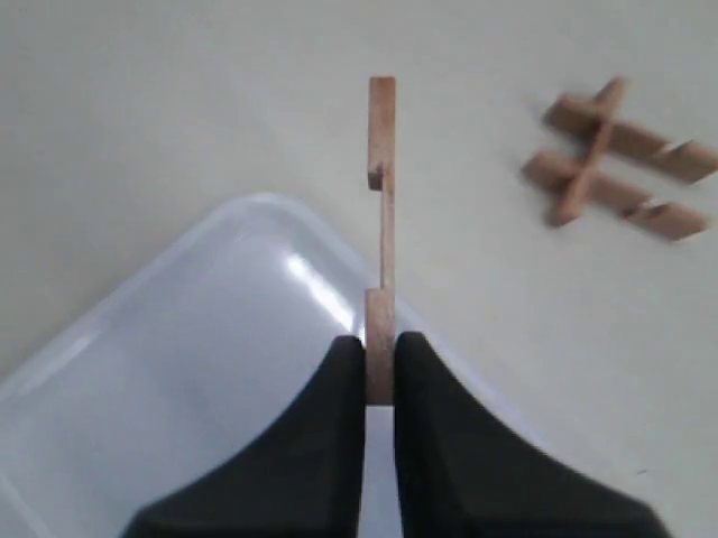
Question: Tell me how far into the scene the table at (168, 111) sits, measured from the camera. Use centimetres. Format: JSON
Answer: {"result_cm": 26.6}

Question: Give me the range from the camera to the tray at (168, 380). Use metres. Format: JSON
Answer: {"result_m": 0.235}

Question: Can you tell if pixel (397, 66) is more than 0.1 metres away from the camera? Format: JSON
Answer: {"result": true}

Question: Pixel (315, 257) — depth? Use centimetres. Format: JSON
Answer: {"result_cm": 25.0}

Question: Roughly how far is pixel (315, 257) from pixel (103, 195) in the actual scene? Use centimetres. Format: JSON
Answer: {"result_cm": 10.1}

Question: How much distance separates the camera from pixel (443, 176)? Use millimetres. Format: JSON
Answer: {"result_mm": 265}

